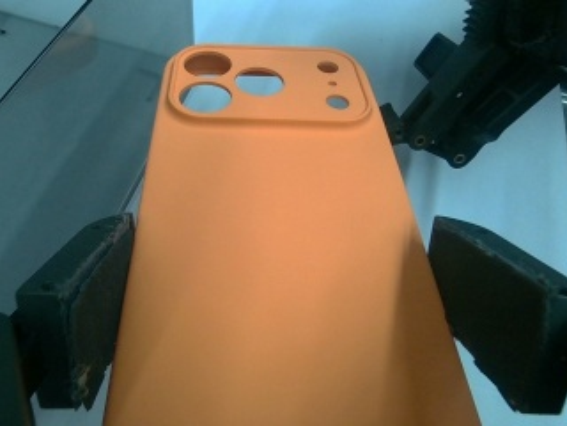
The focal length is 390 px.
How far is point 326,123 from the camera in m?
0.112

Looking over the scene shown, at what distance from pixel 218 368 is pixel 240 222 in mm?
33

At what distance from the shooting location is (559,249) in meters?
0.214

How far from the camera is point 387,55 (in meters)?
0.267

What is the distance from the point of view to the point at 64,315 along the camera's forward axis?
58 millimetres

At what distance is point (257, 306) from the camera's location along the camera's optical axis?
8.0 cm

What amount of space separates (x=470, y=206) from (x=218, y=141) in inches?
6.49

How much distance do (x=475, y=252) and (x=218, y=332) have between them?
2.10 inches

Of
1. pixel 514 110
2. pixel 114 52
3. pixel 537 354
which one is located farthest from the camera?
pixel 514 110

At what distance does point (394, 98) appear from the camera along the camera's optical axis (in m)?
0.249

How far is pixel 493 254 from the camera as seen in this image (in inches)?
2.98

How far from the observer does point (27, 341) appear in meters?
0.058

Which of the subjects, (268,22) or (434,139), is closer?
(434,139)

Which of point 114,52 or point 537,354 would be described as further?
point 114,52

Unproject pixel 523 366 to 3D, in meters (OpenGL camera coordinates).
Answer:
(0.041, -0.026, -0.069)

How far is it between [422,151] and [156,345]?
0.199m

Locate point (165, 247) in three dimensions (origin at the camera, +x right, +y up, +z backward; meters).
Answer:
(-0.027, -0.008, -0.085)
